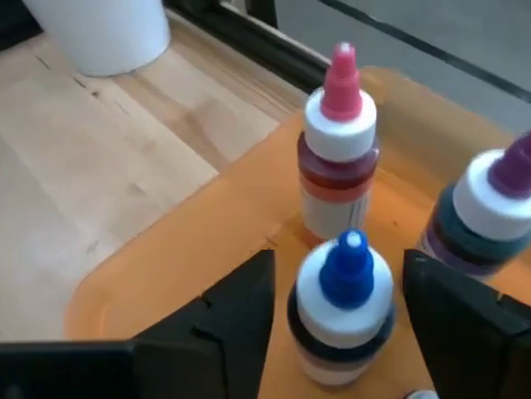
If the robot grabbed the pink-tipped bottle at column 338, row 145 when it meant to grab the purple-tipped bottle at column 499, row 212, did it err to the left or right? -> Left.
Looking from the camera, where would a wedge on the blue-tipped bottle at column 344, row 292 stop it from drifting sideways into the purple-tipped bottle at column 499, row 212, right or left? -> Right.
